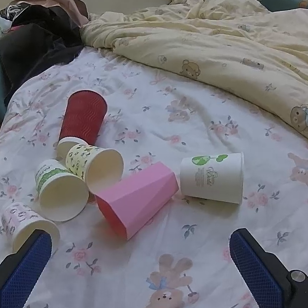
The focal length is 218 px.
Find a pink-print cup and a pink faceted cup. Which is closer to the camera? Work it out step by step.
Pink-print cup: at (27, 223), depth ≈ 22.9 cm
Pink faceted cup: at (138, 197), depth ≈ 25.3 cm
Depths: 22.9 < 25.3
Answer: pink-print cup
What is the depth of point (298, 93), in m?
0.315
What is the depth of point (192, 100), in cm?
44.0
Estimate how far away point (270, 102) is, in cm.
35.1
